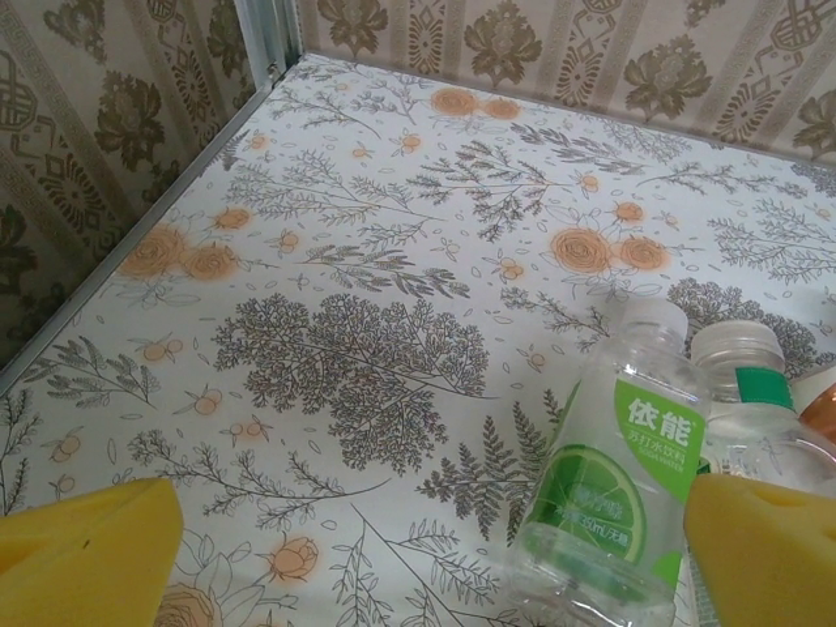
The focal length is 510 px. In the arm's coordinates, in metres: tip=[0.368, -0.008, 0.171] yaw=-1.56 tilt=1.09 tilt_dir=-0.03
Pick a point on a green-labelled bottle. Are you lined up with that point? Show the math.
Green-labelled bottle: pixel (608, 497)
Spot straight below the gripper: (407, 608)
Gap right in the picture ~ 0.074 m
Gap up in the picture ~ 0.031 m
Picture right, in the arm's axes = (cos(yaw), sin(yaw)) = (cos(-1.56), sin(-1.56)) = (0.011, -1.000)
Picture up, in the arm's axes = (-sin(yaw), cos(yaw)) = (1.000, 0.011)
Move = gap right * picture right + gap up * picture up = 0.074 * (0.011, -1.000) + 0.031 * (1.000, 0.011) = (0.032, -0.074) m
Goal = tip + move = (0.368, -0.008) + (0.032, -0.074) = (0.400, -0.082) m
Length of the move = sqrt(0.032**2 + (-0.074)**2) = 0.081 m
Lined up (within 0.02 m)? 0.081 >= 0.02, so no
